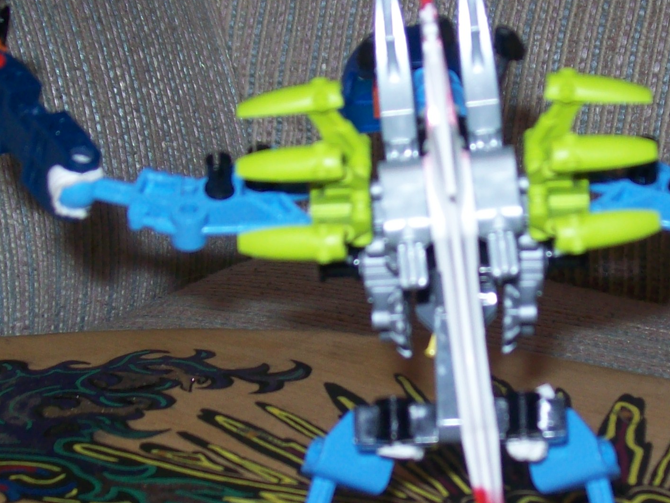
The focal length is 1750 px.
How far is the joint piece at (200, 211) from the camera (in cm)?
41.2
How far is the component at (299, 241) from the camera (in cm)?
39.6
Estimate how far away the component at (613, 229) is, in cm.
39.6
